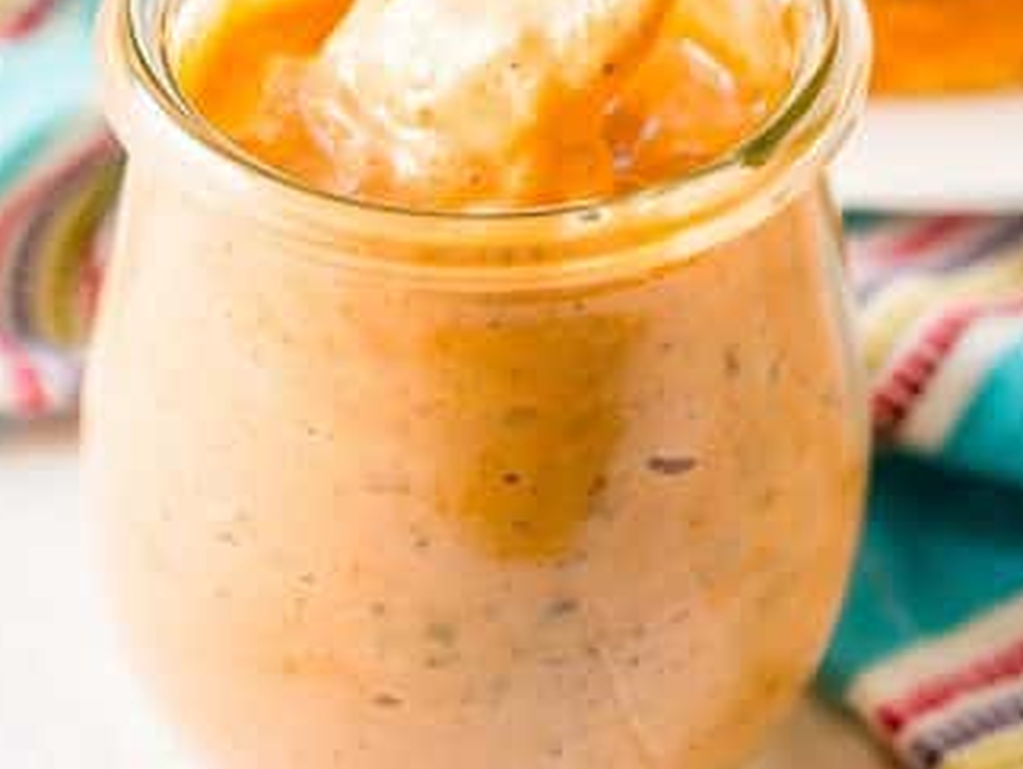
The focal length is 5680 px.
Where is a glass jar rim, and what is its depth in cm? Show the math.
Location: (573, 224)
Edge pixels: (109, 14), (859, 109)
Size in the image = √((859 − 109)² + (109 − 14)²) = 756 px
Actual size ≈ 6.5 cm
Depth = focal length × actual size / size in the image = 5680 × 6.5 / 756 = 48.8 cm
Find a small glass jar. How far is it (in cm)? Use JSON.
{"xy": [468, 446], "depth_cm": 47.5}
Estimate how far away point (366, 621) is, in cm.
48.3
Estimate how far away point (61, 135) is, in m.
0.585
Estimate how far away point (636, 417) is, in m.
0.478
